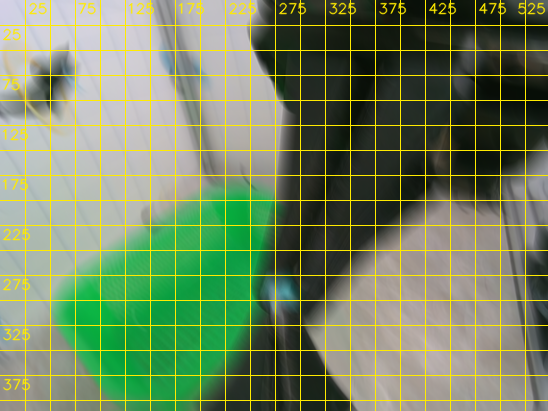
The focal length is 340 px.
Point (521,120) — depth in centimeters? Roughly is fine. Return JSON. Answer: {"estimate_cm": 10}
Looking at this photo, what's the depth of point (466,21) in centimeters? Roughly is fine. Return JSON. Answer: {"estimate_cm": 9}
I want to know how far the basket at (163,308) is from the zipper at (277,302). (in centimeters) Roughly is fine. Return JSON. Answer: {"estimate_cm": 51}
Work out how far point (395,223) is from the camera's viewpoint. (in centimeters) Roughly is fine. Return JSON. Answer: {"estimate_cm": 12}
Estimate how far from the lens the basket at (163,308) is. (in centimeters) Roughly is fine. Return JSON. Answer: {"estimate_cm": 55}
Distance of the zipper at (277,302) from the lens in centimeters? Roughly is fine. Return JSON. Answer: {"estimate_cm": 10}
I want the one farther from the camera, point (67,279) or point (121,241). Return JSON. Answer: {"estimate": "point (121,241)"}
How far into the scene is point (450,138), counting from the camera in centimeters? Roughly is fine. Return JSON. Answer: {"estimate_cm": 10}
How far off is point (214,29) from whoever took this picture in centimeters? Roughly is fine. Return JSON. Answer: {"estimate_cm": 76}
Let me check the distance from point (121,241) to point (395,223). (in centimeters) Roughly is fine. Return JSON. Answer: {"estimate_cm": 75}
